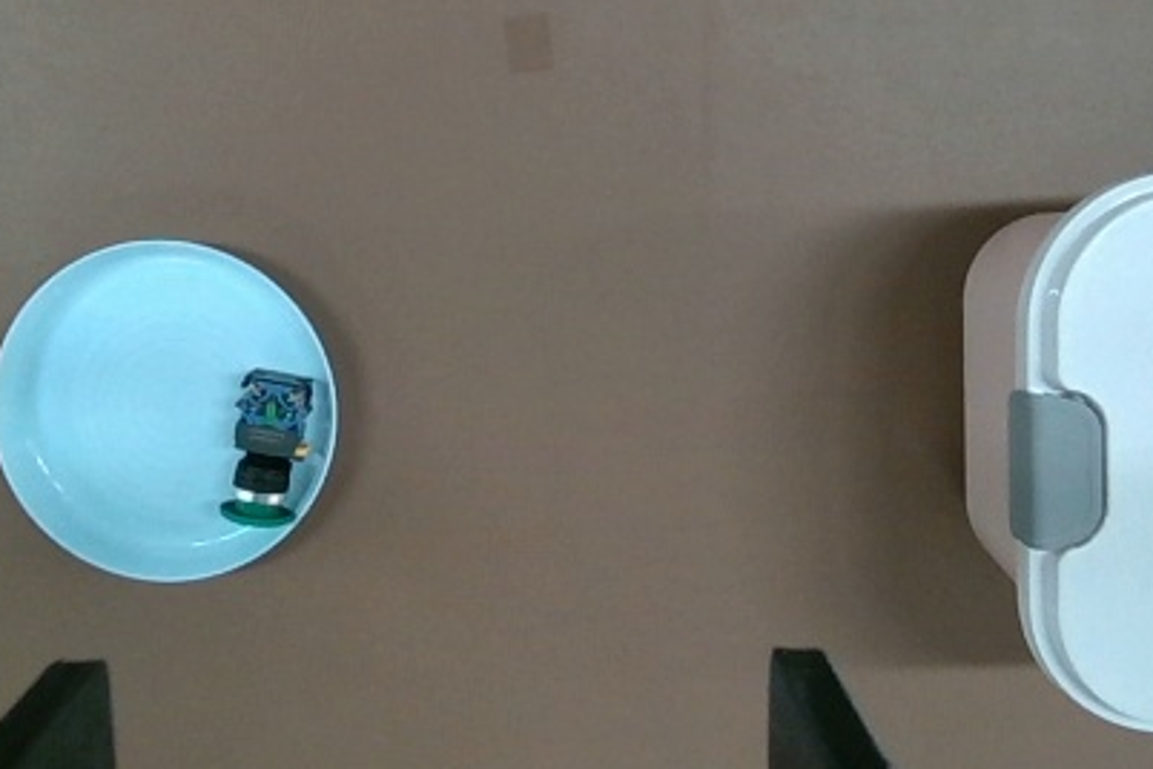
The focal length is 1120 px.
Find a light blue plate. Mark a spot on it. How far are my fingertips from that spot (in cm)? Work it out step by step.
Where the fingertips would meet: pixel (446, 673), depth: about 16.4 cm
Light blue plate: pixel (127, 354), depth: about 60.1 cm
Ahead = object depth - fingertip depth = 60.1 - 16.4 = 43.7 cm
Right of the fingertips: about -20.0 cm
Down from the fingertips: about -0.8 cm
Distance = sqrt(ahead^2 + right^2 + down^2) = sqrt(43.7^2 + (-20.0)^2 + (-0.8)^2) = 48.1 cm
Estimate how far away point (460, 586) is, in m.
0.615
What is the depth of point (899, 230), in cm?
59.7
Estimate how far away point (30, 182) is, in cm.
59.7
